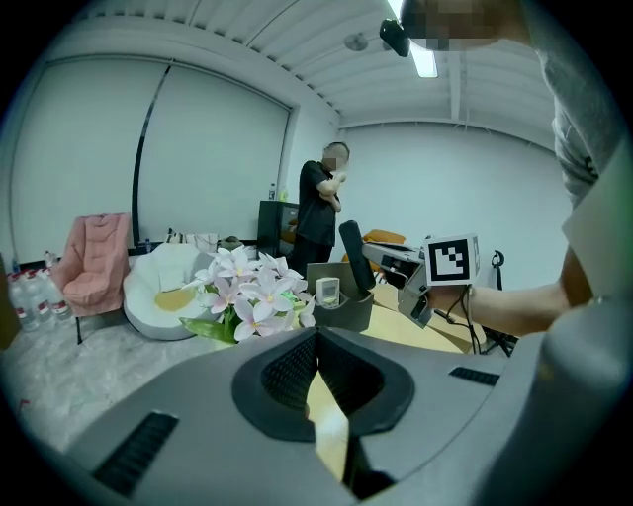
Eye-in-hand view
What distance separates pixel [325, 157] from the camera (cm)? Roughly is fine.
Depth: 109 centimeters.
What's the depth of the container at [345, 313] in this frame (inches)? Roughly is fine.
That's 12 inches.
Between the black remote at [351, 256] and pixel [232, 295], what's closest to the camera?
Pixel [232, 295], by the look of it.
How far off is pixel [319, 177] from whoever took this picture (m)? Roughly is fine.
1.00 meters or so.
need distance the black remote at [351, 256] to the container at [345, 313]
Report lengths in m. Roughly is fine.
Roughly 0.12 meters.
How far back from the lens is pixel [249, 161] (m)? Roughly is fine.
1.66 meters or so.
